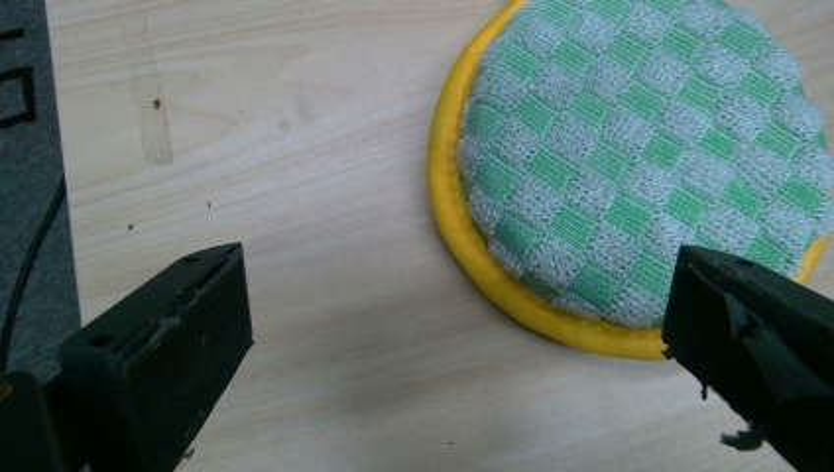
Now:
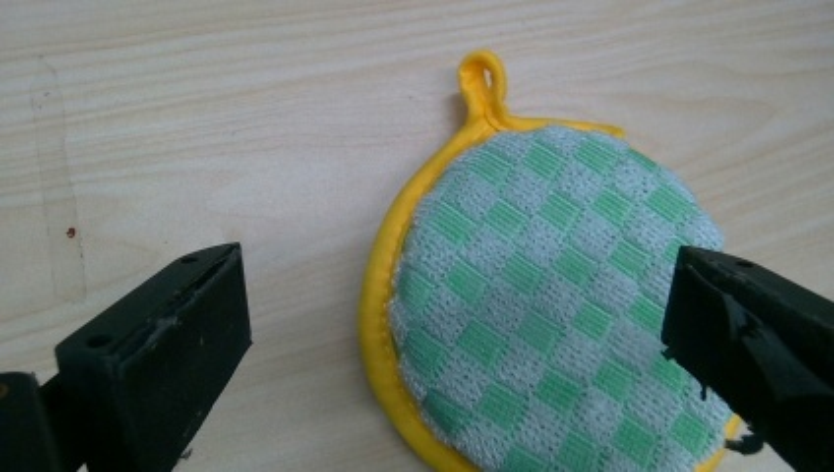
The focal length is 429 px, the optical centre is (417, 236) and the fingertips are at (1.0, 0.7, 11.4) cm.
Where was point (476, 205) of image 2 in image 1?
[543, 44]
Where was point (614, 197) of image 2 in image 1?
[683, 36]
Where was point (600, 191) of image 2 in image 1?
[669, 30]
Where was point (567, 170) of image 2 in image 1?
[634, 11]
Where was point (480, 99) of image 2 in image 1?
out of view
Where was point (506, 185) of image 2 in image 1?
[572, 27]
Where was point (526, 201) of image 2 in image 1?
[592, 41]
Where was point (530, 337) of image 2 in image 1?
[600, 165]
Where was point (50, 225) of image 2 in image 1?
[138, 98]
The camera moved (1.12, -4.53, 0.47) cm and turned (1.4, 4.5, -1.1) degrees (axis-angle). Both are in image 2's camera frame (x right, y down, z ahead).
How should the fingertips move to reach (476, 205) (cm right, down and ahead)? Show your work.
Same point in image 1: (543, 44)
Lens distortion: small
With the camera's turn undone = (543, 44) rotated by (-1.4, -4.5, 1.1) degrees = (509, 62)
Shift in y = 62 - 205 = -143 px
Pixels from centre = 62 - 236 = -174 px
Depth = (focal length * move down - pixels from centre * move ahead) / shift = (429 * (-4.53) - (-174) * 0.47) / (-143) = (-1943.37 - (-81.78)) / (-143) = -1861.59 / (-143) = 13.0 cm
Right of the camera = (x - centre x) * depth / focal length = (476 - 417) * 13.0 / 429 = 1.8 cm
Down from the camera = (y - centre y) * depth / focal length = (205 - 236) * 13.0 / 429 = -0.9 cm
From the fingertips = (right, down, depth) - fingertips = (1.8, -0.9, 13.0) - (1.0, 0.7, 11.4) = (0.8, -1.6, 1.6) cm
Between the fingers? no
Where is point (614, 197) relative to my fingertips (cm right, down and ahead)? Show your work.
Same point in image 1: (683, 36)
Lens distortion: small
With the camera's turn undone = (683, 36) rotated by (-1.4, -4.5, 1.1) degrees = (639, 62)
Shift in y = 62 - 197 = -135 px
Pixels from centre = 62 - 236 = -174 px
Depth = (focal length * move down - pixels from centre * move ahead) / shift = (429 * (-4.53) - (-174) * 0.47) / (-135) = (-1943.37 - (-81.78)) / (-135) = -1861.59 / (-135) = 13.8 cm
Right of the camera = (x - centre x) * depth / focal length = (614 - 417) * 13.8 / 429 = 6.3 cm
Down from the camera = (y - centre y) * depth / focal length = (197 - 236) * 13.8 / 429 = -1.3 cm
From the fingertips = (right, down, depth) - fingertips = (6.3, -1.3, 13.8) - (1.0, 0.7, 11.4) = (5.3, -2.0, 2.4) cm
Between the fingers? no
